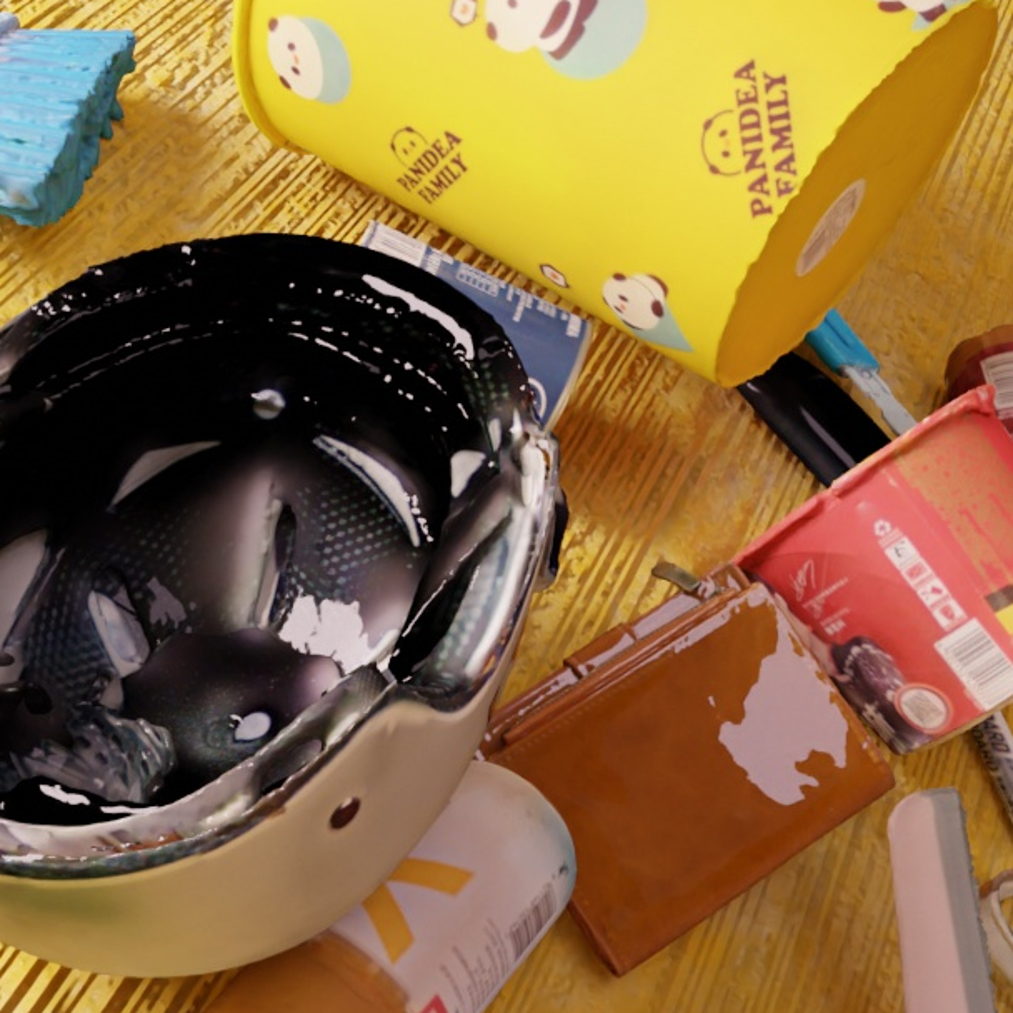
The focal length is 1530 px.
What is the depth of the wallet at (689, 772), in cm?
57.6
